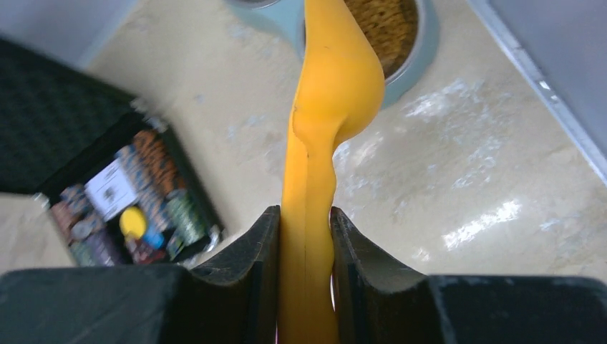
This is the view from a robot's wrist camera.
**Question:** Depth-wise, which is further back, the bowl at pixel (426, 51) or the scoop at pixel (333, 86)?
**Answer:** the bowl

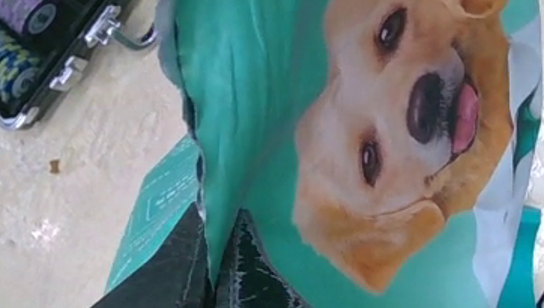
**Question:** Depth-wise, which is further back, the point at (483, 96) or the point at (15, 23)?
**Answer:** the point at (15, 23)

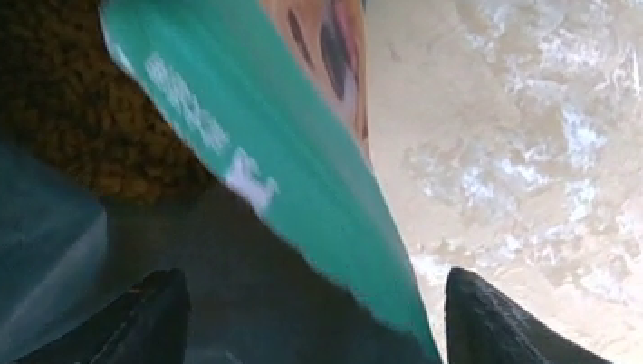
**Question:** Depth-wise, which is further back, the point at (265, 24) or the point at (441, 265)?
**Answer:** the point at (441, 265)

